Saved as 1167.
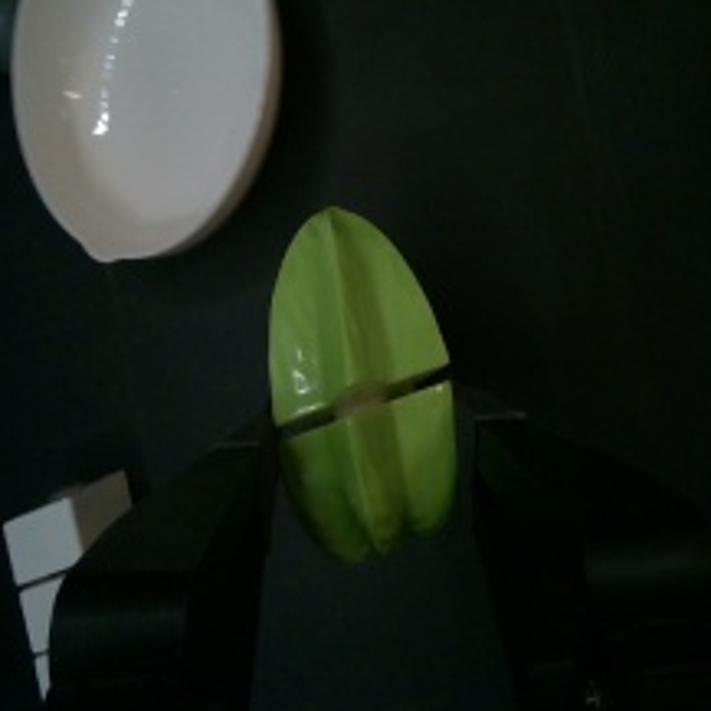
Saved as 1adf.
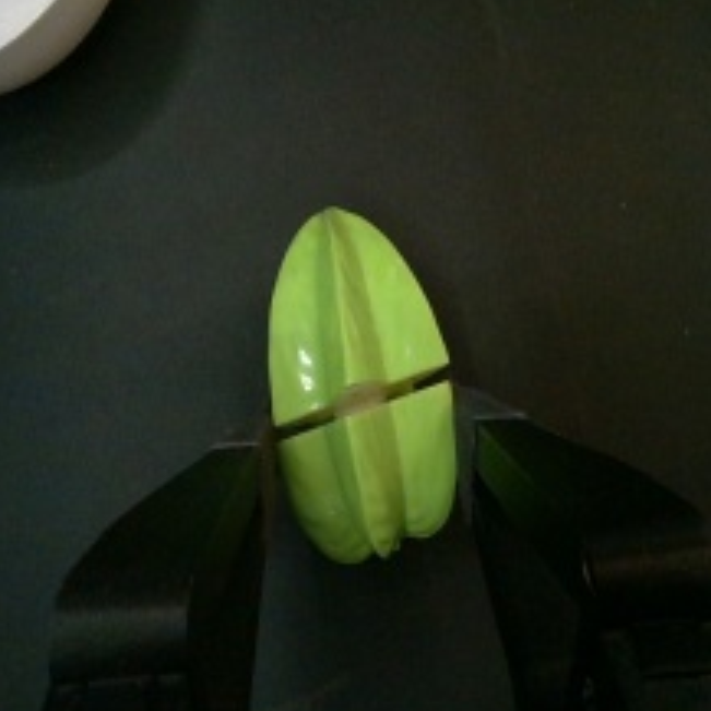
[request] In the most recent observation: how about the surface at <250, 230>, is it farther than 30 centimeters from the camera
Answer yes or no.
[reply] No
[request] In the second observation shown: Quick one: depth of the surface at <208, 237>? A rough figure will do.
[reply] 16 centimeters or so.
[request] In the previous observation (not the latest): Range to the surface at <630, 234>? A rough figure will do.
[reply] 19 centimeters.
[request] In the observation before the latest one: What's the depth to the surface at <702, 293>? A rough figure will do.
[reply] 18 centimeters, roughly.
